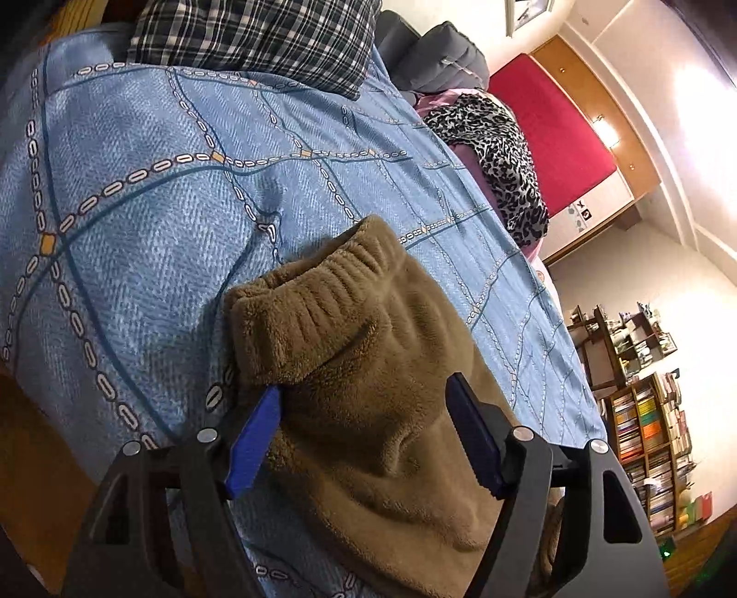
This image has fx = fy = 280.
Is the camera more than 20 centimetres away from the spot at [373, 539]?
no
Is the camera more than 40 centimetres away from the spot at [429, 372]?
no
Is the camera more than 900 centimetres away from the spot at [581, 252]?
no
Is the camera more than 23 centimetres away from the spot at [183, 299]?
no
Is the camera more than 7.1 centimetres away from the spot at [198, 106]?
yes
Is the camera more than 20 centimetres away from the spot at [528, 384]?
yes
